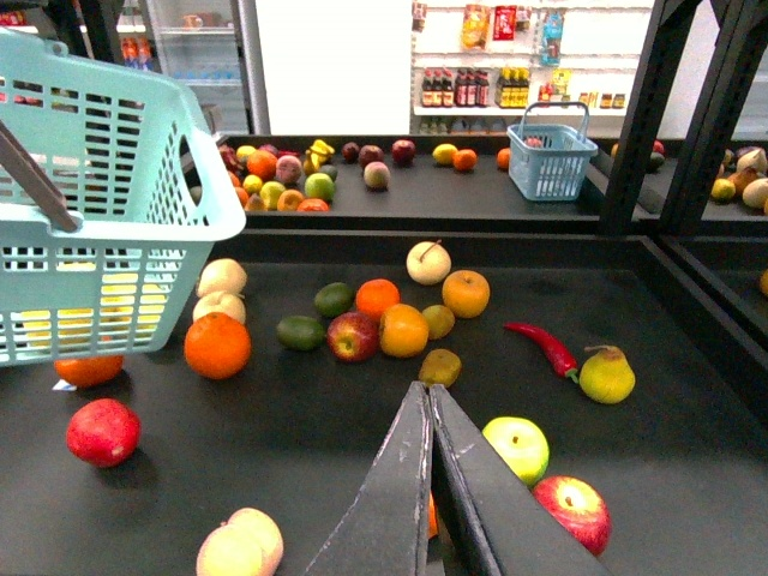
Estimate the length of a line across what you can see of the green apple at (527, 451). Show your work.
Actual size ≈ 8.1 cm
Endpoints: (499, 417), (545, 472)
Apparent size = √((545 − 499)² + (472 − 417)²) = 72 px
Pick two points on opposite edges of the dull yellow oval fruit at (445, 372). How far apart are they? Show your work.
Actual size ≈ 5.5 cm
Endpoints: (424, 361), (457, 378)
Apparent size = √((457 − 424)² + (378 − 361)²) = 37 px
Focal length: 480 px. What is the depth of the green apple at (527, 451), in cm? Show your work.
Depth = focal length × actual size / apparent size = 480 × 8.1 / 72 = 54.0 cm
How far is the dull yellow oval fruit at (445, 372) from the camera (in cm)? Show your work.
Depth = focal length × actual size / apparent size = 480 × 5.5 / 37 = 71.4 cm
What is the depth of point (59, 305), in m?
0.38
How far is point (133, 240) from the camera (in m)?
0.35
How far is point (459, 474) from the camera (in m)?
0.07
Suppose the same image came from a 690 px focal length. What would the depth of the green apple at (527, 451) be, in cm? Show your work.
Depth = focal length × actual size / apparent size = 690 × 8.1 / 72 = 77.6 cm
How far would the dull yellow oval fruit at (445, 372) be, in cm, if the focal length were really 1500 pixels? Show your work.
Depth = focal length × actual size / apparent size = 1500 × 5.5 / 37 = 223.0 cm
